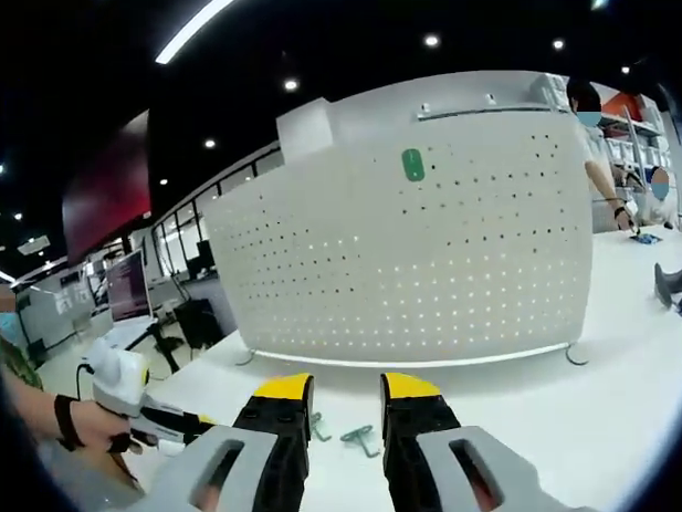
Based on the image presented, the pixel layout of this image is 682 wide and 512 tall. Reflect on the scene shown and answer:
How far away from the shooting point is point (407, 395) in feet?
0.267

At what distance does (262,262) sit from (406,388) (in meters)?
0.379

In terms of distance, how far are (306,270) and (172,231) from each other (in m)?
6.344

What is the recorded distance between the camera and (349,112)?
256.3 centimetres

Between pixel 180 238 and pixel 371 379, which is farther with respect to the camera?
pixel 180 238

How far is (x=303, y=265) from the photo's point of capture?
1.264 feet

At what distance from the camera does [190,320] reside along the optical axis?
2.179m

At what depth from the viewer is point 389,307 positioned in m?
0.344

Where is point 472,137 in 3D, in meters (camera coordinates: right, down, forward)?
(0.168, -0.155, 0.239)

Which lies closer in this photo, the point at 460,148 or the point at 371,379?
the point at 460,148

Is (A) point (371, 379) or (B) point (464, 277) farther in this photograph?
(A) point (371, 379)

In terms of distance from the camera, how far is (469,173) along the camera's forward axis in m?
0.254

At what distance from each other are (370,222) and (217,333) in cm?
255.6

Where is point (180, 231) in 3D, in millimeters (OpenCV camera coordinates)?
(-4049, -655, 4888)

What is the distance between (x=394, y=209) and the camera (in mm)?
305

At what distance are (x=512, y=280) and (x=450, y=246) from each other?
107mm

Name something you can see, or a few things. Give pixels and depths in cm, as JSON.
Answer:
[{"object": "hook", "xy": [358, 437], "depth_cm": 22.5}, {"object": "board", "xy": [497, 202], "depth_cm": 24.7}, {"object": "green plate", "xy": [412, 165], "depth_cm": 28.0}]

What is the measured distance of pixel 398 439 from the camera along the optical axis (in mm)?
56
